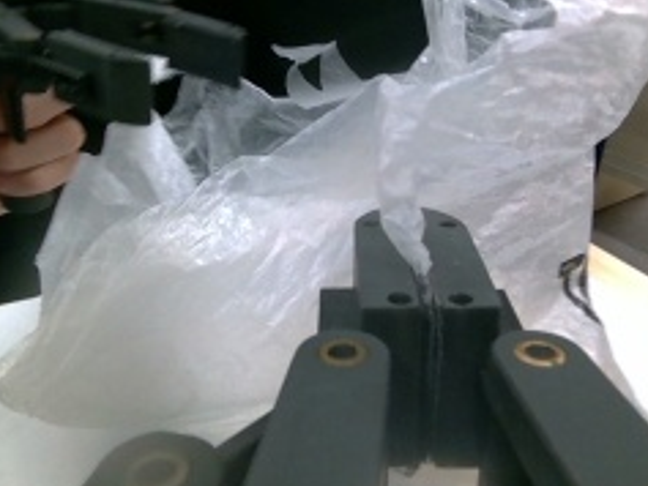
Prompt: Find the depth of the spot at pixel (600, 208).
A. 328.3 inches B. 41.0 inches C. 82.1 inches D. 164.2 inches
Response: C

Prompt: Tell which is farther away: the spot at pixel (441, 154) or the spot at pixel (627, 151).
A. the spot at pixel (441, 154) B. the spot at pixel (627, 151)
Response: B

Prompt: Work out how far the spot at pixel (477, 416) is from the camera's viewpoint.
A. 3.1 inches B. 5.2 inches C. 8.5 inches
Response: A

Prompt: which of the spot at pixel (173, 36) and the spot at pixel (630, 132) does the camera see from farther away
A. the spot at pixel (173, 36) B. the spot at pixel (630, 132)
Response: B

Prompt: Compute the depth of the spot at pixel (20, 315) in camera coordinates.
A. 13.0 inches B. 8.4 inches C. 5.4 inches D. 20.3 inches
Response: D

Prompt: What's the as-the-crow-flies distance from the spot at pixel (20, 315) to the spot at pixel (441, 154)?
A. 19.4 inches B. 10.4 inches
Response: A

